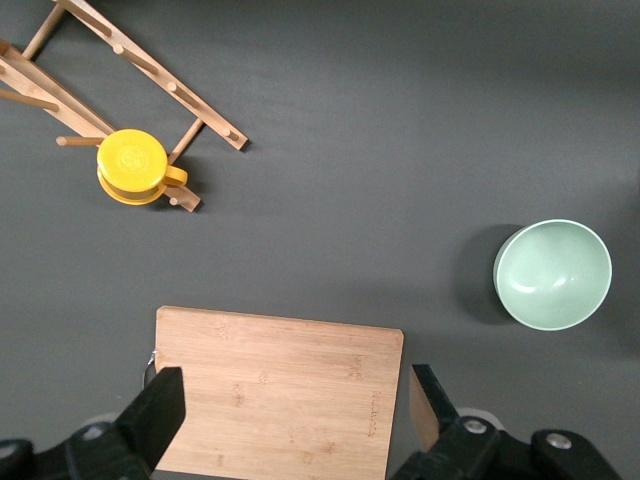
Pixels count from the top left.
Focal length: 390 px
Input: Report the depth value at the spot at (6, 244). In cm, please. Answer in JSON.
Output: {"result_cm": 52.1}
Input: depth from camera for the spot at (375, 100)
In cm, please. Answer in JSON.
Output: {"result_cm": 48.8}
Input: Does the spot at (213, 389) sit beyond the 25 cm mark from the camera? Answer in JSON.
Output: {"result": true}
